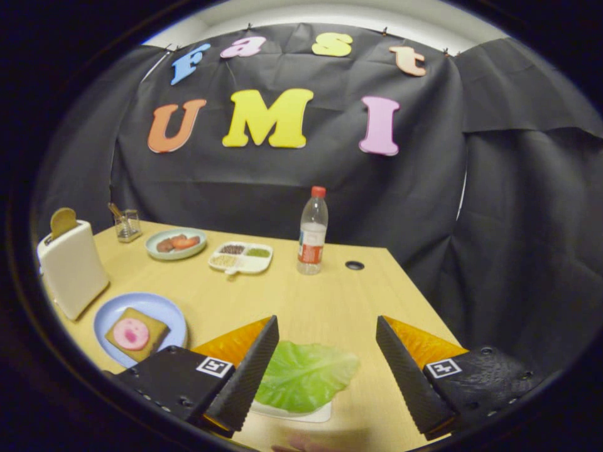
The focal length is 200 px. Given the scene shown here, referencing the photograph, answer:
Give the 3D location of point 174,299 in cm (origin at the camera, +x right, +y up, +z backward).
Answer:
(-27.0, -16.6, -32.6)

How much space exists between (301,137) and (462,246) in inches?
33.97

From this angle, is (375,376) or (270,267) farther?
(270,267)

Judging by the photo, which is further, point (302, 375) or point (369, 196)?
point (369, 196)

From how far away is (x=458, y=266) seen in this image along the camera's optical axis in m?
0.673

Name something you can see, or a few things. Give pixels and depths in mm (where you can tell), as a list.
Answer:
- wooden table (317, 301): 380 mm
- blue plate (168, 311)
- small white tray (319, 414)
- green leaf (305, 375): 190 mm
- water bottle (312, 232)
- bread slice (150, 341)

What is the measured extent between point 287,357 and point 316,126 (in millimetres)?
817

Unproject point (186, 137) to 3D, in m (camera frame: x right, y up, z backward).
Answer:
(-0.542, 0.450, -0.718)

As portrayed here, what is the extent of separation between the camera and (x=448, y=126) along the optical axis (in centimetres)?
60.8

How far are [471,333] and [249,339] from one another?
958 millimetres

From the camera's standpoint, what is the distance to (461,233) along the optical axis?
0.677m

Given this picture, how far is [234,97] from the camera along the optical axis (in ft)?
2.200

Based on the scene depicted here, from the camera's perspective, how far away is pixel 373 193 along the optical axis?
0.763m

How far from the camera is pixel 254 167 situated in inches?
29.83

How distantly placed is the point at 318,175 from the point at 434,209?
521mm

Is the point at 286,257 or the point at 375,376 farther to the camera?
the point at 286,257

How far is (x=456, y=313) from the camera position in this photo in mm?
627

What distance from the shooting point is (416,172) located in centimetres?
71.1
